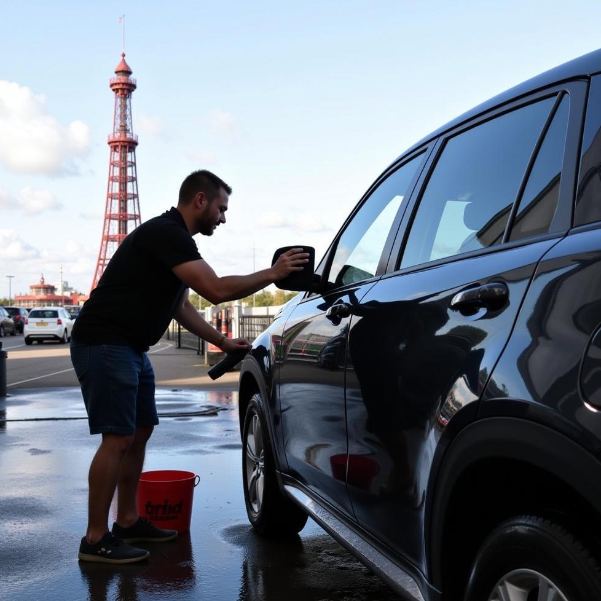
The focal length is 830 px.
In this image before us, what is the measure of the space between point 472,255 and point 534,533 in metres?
0.81

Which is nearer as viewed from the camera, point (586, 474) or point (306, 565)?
point (586, 474)

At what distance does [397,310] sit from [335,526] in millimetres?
951

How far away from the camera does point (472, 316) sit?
205cm

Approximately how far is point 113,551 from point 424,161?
246 cm

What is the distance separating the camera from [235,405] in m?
11.0

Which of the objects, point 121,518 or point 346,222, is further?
point 121,518

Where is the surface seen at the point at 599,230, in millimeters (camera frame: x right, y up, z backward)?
(631, 147, -1743)

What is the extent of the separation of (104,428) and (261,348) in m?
0.89

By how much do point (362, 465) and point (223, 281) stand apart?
5.10 feet

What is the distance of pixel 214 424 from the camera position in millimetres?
9199

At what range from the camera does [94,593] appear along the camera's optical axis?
12.0 feet

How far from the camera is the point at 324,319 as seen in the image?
3.35 m

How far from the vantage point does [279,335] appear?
402 centimetres

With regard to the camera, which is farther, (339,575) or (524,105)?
(339,575)

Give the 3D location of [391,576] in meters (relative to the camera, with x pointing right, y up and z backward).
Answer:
(0.27, -0.82, -2.46)

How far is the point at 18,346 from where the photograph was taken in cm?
3217

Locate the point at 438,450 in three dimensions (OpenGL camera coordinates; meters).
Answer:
(0.35, -0.39, -2.12)

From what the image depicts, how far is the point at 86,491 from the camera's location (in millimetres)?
5741

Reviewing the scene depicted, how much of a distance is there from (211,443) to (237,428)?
109cm

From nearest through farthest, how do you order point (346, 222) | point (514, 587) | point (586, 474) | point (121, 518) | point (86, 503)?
point (586, 474) → point (514, 587) → point (346, 222) → point (121, 518) → point (86, 503)

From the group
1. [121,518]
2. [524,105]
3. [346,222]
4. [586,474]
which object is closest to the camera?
[586,474]

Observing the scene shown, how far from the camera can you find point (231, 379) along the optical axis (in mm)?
15113
